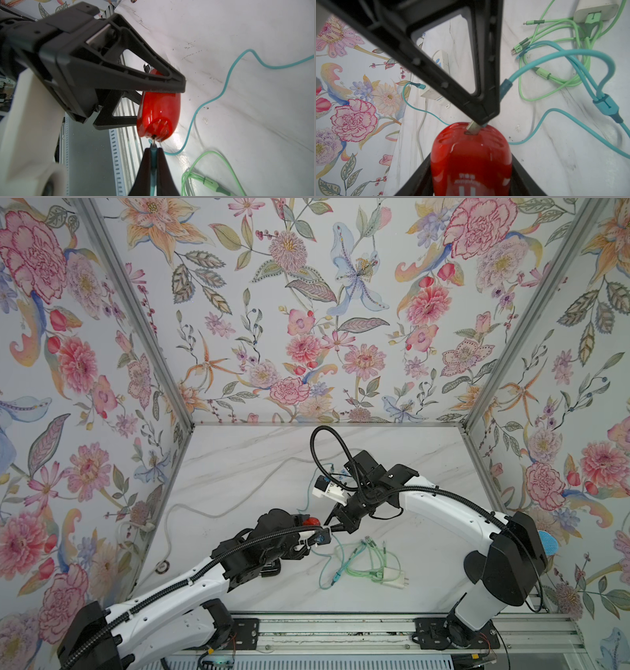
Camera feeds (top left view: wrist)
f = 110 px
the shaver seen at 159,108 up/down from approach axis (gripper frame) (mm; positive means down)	-38
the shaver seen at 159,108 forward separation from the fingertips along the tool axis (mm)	12
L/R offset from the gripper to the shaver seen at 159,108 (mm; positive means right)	4
